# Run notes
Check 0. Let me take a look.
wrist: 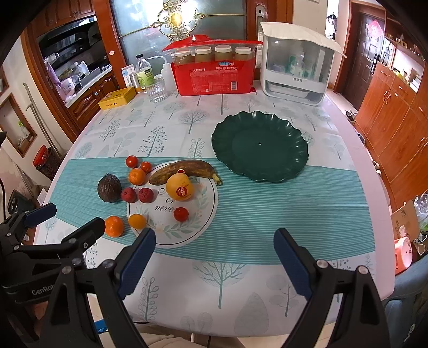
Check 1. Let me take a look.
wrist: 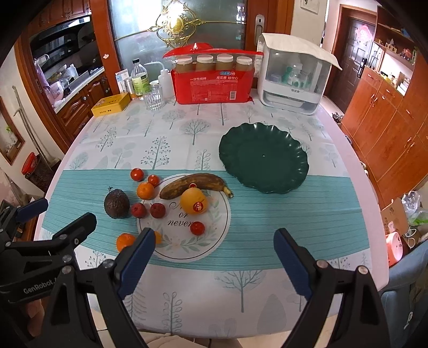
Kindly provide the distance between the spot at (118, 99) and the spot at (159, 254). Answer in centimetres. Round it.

roughly 66 cm

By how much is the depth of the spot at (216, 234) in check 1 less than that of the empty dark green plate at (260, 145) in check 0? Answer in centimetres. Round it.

7 cm

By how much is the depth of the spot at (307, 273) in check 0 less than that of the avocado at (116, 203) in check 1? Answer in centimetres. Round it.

23 cm

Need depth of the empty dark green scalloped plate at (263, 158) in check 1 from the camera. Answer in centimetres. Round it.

roughly 41 cm

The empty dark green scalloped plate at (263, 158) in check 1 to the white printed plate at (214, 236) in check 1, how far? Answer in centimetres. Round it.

roughly 24 cm

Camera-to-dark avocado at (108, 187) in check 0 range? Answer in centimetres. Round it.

roughly 30 cm

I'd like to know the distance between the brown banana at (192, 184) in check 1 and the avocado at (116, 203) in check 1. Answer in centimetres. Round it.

roughly 17 cm

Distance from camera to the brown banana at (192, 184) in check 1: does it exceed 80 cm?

no

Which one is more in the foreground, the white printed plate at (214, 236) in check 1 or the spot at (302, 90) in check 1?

the white printed plate at (214, 236) in check 1

